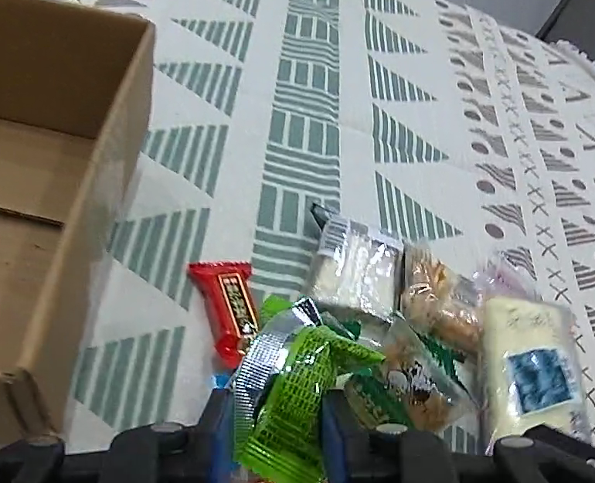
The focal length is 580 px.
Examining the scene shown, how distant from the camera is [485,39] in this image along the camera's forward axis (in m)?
0.628

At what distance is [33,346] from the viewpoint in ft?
0.517

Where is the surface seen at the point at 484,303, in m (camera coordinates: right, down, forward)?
(0.110, 0.036, 0.324)

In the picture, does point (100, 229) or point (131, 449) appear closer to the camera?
point (131, 449)

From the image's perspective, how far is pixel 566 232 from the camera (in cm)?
45.7

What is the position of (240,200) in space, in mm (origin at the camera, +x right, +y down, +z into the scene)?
(-35, -25, 351)

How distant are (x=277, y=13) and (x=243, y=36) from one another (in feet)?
0.212

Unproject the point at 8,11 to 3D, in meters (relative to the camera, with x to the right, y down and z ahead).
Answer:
(-0.147, -0.120, 0.251)

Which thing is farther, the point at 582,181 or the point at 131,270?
the point at 582,181

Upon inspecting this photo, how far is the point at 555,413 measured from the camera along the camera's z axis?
0.894ft

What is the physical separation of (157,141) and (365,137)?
0.532 feet

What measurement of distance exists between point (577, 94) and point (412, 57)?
23.6cm

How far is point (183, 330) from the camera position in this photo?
0.929 ft

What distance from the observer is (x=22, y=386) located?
155mm

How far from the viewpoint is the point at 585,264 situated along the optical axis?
0.440 m

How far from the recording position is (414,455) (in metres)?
0.091

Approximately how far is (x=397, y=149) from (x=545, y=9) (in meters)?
1.477

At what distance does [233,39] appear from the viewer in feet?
1.530

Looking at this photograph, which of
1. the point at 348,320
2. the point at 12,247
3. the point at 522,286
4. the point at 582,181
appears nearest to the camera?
the point at 12,247

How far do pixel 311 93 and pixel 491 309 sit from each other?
0.229m

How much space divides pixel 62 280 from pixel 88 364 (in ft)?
0.291

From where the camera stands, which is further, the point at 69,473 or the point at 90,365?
the point at 90,365

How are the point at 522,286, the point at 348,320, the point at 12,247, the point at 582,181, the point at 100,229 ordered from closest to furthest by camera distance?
1. the point at 100,229
2. the point at 12,247
3. the point at 348,320
4. the point at 522,286
5. the point at 582,181
